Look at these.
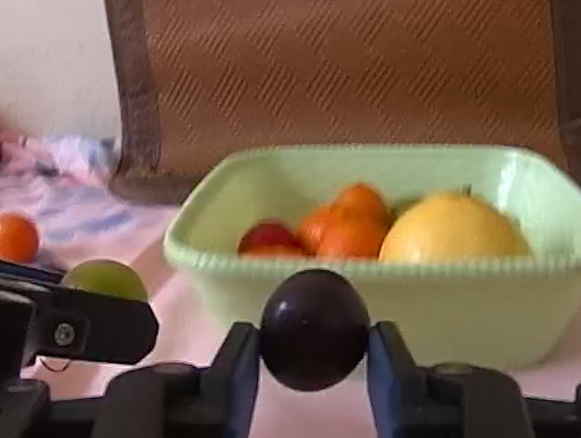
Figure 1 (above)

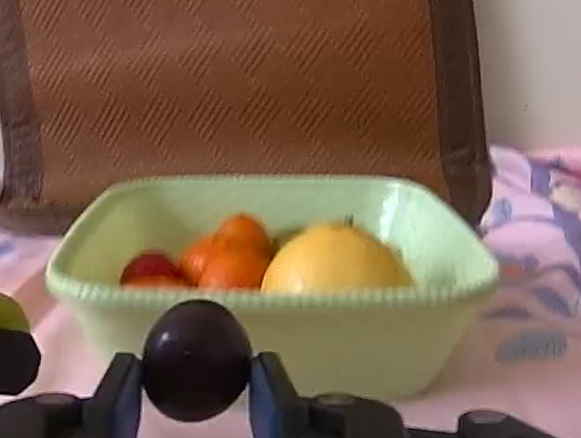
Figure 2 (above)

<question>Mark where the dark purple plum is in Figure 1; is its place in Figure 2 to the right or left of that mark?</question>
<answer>left</answer>
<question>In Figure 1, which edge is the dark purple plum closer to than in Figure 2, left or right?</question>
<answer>right</answer>
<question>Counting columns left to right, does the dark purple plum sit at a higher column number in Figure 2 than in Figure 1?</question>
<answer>no</answer>
